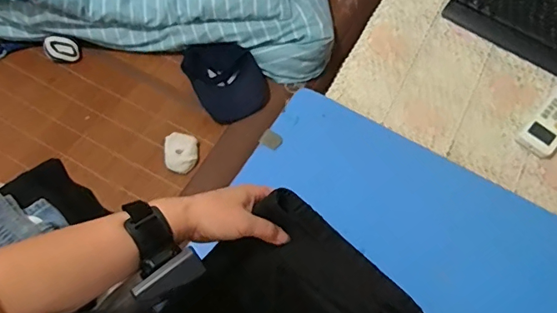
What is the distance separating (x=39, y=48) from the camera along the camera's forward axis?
3.984 ft

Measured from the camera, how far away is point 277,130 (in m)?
0.715

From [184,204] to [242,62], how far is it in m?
0.756

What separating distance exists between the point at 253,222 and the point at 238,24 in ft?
2.492

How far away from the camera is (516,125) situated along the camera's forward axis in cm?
75.5

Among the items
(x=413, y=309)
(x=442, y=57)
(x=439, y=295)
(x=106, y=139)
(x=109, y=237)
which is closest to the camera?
(x=109, y=237)

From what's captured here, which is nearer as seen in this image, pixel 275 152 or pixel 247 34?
pixel 275 152

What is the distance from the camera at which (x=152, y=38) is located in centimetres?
117.5

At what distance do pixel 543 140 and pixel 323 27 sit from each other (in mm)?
583

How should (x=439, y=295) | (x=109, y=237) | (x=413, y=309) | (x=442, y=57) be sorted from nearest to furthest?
1. (x=109, y=237)
2. (x=413, y=309)
3. (x=439, y=295)
4. (x=442, y=57)

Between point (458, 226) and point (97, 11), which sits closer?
point (458, 226)

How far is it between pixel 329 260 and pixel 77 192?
0.436 m

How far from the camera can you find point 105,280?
0.414m

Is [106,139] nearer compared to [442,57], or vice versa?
[442,57]

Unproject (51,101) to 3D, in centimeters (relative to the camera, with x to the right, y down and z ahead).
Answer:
(-57.0, -13.9, 115.1)

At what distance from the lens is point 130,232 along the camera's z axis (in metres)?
0.427

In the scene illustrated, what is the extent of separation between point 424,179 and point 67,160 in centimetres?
79.4

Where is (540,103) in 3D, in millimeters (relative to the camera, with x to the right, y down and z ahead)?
(416, -84, 769)

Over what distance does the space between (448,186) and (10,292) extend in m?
0.600

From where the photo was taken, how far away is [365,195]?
2.418ft

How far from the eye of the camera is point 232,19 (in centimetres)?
111.3

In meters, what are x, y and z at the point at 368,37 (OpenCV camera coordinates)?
(0.158, -0.210, 0.837)

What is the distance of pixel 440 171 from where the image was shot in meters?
0.734
